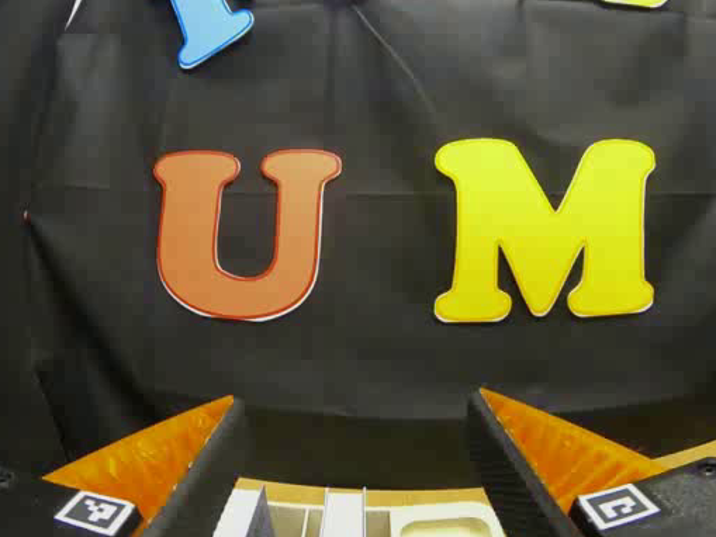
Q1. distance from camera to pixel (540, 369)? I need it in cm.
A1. 59.0 centimetres

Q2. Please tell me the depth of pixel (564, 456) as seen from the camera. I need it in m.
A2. 0.101 metres

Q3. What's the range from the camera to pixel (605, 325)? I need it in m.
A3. 0.570 metres

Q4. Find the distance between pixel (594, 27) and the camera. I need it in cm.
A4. 52.5 centimetres

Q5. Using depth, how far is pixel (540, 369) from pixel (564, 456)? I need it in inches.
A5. 21.3 inches

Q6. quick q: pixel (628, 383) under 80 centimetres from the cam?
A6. yes

